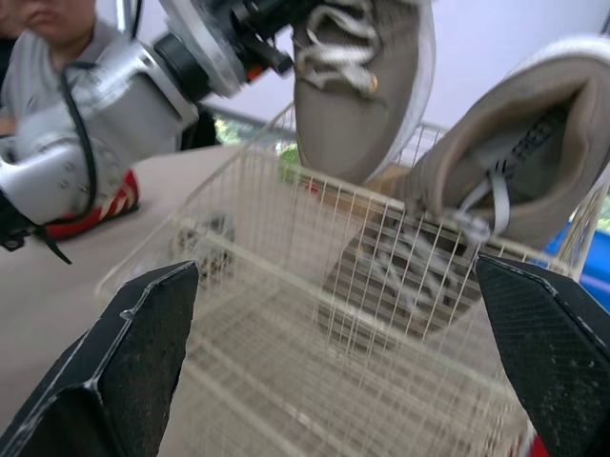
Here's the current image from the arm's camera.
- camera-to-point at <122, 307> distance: 69 millimetres.
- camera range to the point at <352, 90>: 247 millimetres.
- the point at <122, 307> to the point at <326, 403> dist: 260 millimetres.
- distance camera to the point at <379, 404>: 298 millimetres.
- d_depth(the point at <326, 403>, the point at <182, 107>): 65 millimetres.
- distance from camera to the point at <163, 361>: 77 millimetres.
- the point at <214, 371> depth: 311 millimetres.
